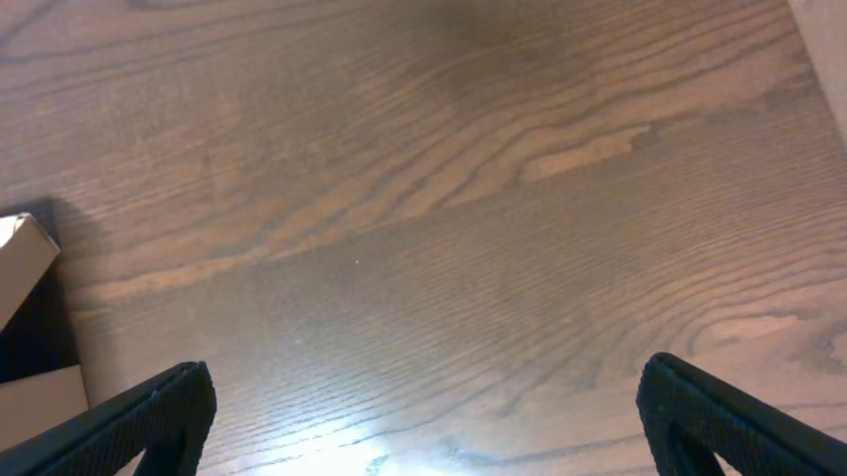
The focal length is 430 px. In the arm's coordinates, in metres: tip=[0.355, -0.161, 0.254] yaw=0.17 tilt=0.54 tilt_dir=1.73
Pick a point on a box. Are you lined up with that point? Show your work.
Box: at (24, 251)
Going straight down, the gripper lands at: (419, 312)
Offset right in the picture: about -0.305 m
Offset up in the picture: about 0.046 m
Picture right, in the arm's axes = (cos(yaw), sin(yaw)) = (cos(0.17), sin(0.17)) = (0.986, 0.169)
Picture up, in the arm's axes = (-sin(yaw), cos(yaw)) = (-0.169, 0.986)
Move = offset right * picture right + offset up * picture up = -0.305 * (0.986, 0.169) + 0.046 * (-0.169, 0.986) = (-0.309, -0.006) m
Target = tip + move = (0.355, -0.161) + (-0.309, -0.006) = (0.046, -0.167) m
Length of the move = sqrt((-0.309)^2 + (-0.006)^2) = 0.309 m
Lined up (within 0.02 m)? 0.309 >= 0.02, so no
